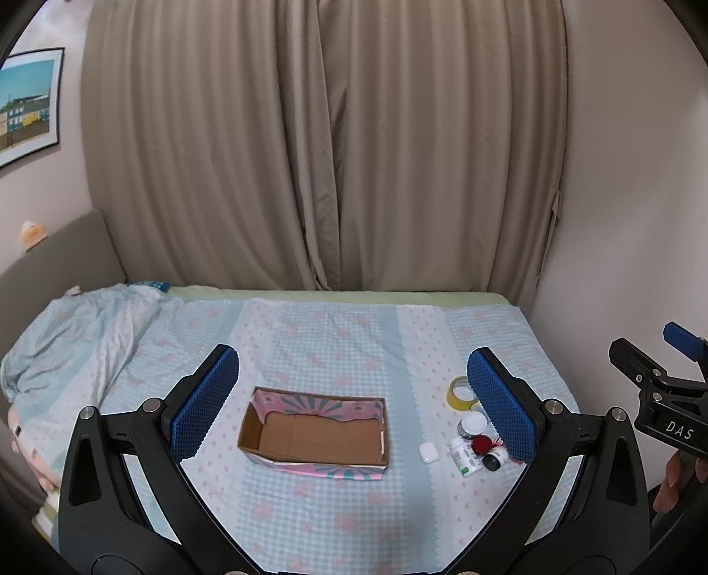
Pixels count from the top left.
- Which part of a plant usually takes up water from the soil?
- The roots usually take up water from the soil.
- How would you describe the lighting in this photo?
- Soft and fairly even indoor light
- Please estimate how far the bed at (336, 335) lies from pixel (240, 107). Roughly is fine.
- ~33 inches
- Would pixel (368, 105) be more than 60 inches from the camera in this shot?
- no
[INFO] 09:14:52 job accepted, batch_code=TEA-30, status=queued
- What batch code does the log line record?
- The log line records the batch code TEA-30.
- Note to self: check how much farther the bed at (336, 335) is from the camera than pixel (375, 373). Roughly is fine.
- ~5 inches
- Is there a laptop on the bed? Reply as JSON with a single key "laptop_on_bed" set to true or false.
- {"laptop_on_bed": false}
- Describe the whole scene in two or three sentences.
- A bedroom is seen past two black gripper jaws with blue pads. An open cardboard box and a cluster of small items lie on a bed with a pale patterned sheet. Long curtains hang behind the bed, and a framed picture is on the wall to the left.
